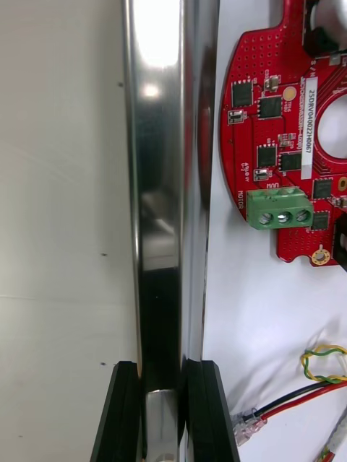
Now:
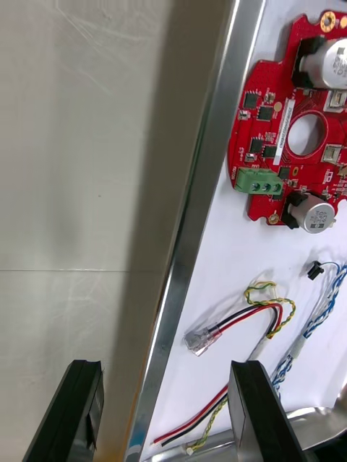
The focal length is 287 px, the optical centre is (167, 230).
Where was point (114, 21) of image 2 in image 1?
out of view
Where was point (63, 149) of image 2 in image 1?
out of view
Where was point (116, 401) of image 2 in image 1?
out of view
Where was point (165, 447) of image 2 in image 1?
out of view
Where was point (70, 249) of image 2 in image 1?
out of view
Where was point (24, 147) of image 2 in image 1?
out of view
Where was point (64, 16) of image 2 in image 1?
out of view
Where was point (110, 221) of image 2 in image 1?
out of view
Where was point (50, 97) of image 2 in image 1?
out of view
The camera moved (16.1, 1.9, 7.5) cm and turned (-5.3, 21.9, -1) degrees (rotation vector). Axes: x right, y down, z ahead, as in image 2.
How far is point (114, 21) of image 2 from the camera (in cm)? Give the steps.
In image 1: out of view, so can't triangulate
Estimated depth ~ 9.1 cm
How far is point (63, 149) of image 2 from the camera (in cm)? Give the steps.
In image 1: out of view, so can't triangulate
Estimated depth ~ 10.3 cm
